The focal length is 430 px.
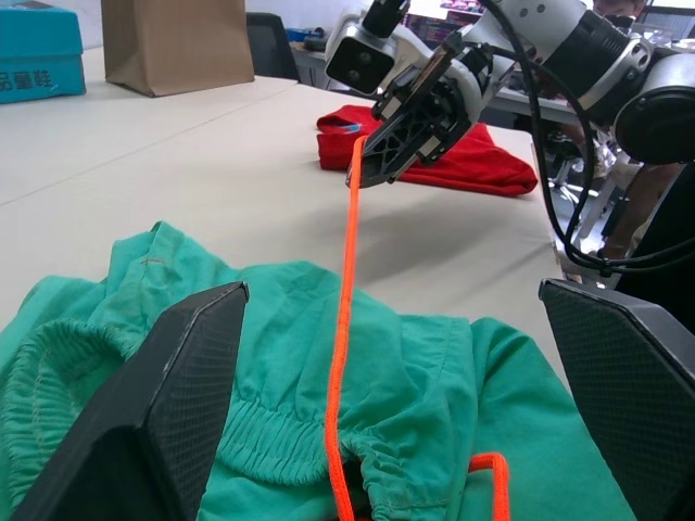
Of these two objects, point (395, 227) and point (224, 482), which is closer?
point (224, 482)

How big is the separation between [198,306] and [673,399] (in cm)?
7.6

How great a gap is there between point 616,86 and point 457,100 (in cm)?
12.3

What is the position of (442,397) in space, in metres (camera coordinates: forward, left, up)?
(0.163, -0.037, -0.052)

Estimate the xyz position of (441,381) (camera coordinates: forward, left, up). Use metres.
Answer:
(0.174, -0.038, -0.049)

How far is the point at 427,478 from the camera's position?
0.141 m

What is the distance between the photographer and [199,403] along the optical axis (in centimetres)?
7.0

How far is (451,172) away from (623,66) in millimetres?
178

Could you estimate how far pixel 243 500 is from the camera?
0.137 m

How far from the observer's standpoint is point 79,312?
19.2 centimetres

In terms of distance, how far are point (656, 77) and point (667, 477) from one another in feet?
1.059

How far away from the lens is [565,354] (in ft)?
0.299

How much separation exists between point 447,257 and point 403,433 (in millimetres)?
195

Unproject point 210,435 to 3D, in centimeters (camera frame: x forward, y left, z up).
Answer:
(7.4, 2.4, -3.1)

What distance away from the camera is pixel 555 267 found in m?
0.337

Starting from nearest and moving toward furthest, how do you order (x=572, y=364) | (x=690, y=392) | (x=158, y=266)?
1. (x=690, y=392)
2. (x=572, y=364)
3. (x=158, y=266)

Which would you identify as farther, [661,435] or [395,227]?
[395,227]

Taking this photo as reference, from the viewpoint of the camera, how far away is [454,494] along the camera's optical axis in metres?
0.140

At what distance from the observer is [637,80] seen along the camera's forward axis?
0.976 feet

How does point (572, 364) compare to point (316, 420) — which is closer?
point (572, 364)

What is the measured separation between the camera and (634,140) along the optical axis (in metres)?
0.302

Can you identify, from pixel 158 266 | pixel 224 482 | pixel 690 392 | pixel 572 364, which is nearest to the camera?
pixel 690 392

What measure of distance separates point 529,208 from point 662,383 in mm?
409
